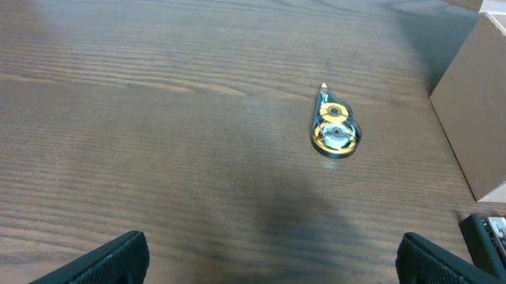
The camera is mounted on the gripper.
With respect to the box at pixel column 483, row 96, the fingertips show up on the left side of the frame.
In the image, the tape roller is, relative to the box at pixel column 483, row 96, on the left.
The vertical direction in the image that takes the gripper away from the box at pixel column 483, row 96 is down.
